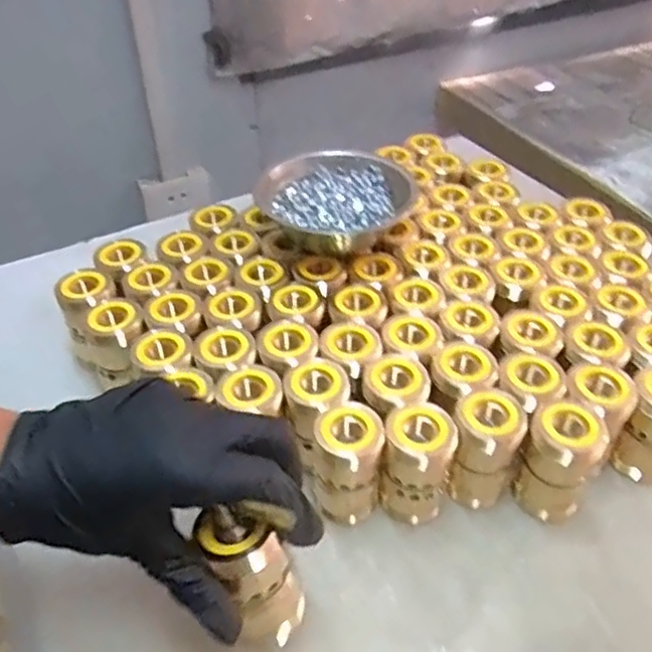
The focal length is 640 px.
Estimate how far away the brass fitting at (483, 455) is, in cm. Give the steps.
Endpoints: (493, 388), (482, 508)
Actual size ≈ 7.6 cm
Size in the image = √((493 - 482)² + (508 - 388)²) = 121 px
Depth = focal length · actual size / size in the image = 640 · 7.6 / 121 = 40.2 cm
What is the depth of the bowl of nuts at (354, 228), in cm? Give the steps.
Endpoints: (254, 199), (417, 199)
Actual size ≈ 13.3 cm
Size in the image = 417 - 254 = 163 px
Depth = focal length · actual size / size in the image = 640 · 13.3 / 163 = 52.2 cm
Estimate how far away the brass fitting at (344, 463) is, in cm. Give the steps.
Endpoints: (352, 401), (349, 525)
Actual size ≈ 7.6 cm
Size in the image = √((352 - 349)² + (525 - 401)²) = 124 px
Depth = focal length · actual size / size in the image = 640 · 7.6 / 124 = 39.2 cm
